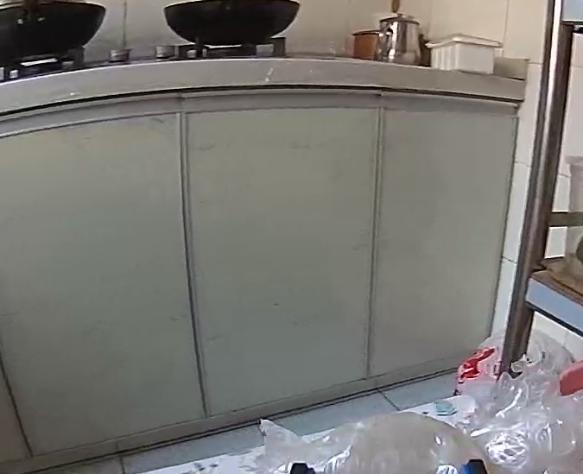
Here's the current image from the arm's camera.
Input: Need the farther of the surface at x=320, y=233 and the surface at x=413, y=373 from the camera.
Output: the surface at x=413, y=373
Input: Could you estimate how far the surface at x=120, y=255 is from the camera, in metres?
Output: approximately 0.951 metres
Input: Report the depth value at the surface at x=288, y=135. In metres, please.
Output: approximately 1.010 metres
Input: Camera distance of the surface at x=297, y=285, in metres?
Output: approximately 1.102 metres
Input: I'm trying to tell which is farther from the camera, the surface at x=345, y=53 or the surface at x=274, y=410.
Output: the surface at x=345, y=53
